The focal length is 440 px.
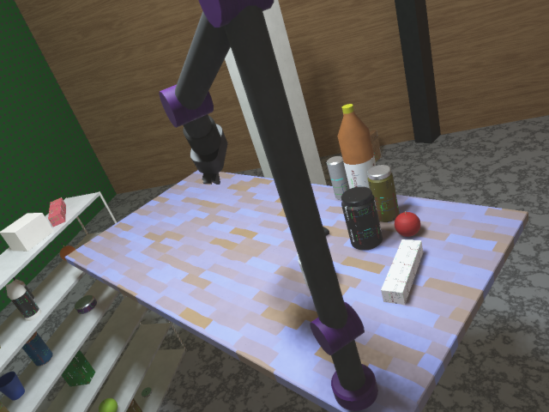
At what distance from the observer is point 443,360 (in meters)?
0.792

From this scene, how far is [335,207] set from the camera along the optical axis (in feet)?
4.449

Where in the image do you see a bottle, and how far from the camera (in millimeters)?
(355, 148), 1191 millimeters

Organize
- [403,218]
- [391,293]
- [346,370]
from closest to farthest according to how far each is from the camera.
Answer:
[346,370] → [391,293] → [403,218]

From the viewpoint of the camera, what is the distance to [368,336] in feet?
2.899

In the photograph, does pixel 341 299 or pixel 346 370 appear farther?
pixel 346 370

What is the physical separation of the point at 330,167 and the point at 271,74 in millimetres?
854

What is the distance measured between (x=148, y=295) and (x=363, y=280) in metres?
0.608

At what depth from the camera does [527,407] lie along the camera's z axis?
1.576 meters

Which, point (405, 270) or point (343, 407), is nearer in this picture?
point (343, 407)

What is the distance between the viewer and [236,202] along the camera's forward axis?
1.583 metres

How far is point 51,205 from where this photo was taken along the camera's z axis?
1.776 meters

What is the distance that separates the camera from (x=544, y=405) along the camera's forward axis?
5.130 feet

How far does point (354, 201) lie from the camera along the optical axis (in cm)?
105.9

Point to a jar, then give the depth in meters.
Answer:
(383, 192), 1.155 meters

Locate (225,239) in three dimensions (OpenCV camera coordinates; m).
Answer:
(-0.157, 0.105, 1.385)

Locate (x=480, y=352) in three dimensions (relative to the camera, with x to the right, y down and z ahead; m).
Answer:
(0.863, 0.612, 1.819)

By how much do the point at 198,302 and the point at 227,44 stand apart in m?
0.775

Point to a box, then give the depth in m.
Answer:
(402, 272), 0.963 m

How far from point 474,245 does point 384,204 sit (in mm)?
249
